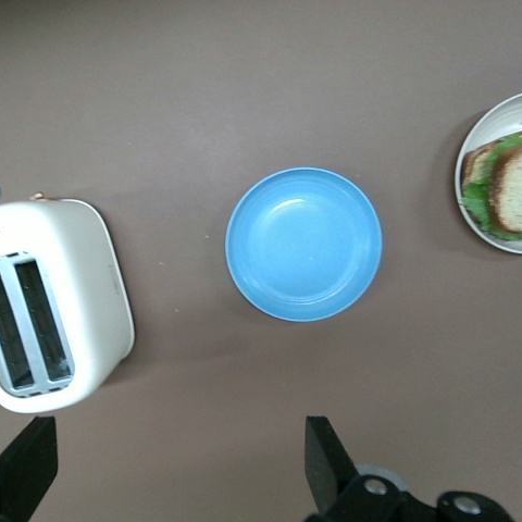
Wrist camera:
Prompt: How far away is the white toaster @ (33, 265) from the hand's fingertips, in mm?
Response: Around 340 millimeters, I'd say.

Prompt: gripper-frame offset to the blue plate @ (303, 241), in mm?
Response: Measured from the fingertips in the gripper's frame, the blue plate @ (303, 241) lies 135 millimeters to the right, 59 millimeters up and 400 millimeters forward.

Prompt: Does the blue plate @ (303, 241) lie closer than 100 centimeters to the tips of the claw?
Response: yes

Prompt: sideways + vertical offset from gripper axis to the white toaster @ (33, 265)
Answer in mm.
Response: Shift 178 millimeters to the left and 37 millimeters up.

